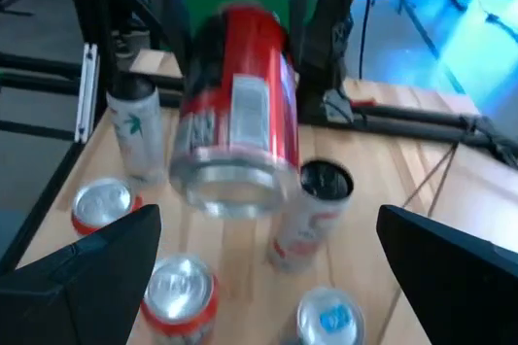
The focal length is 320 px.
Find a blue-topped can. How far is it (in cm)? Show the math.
Location: (329, 316)
Opposite edges: (296, 315), (362, 315)
Size in the image = 362 - 296 = 66 px
Real size ≈ 5.1 cm
Distance = focal length × real size / size in the image = 320 × 5.1 / 66 = 24.7 cm
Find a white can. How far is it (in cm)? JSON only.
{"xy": [314, 209], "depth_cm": 29.1}
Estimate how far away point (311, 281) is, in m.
0.391
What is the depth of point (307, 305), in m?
0.240
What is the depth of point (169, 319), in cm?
23.2
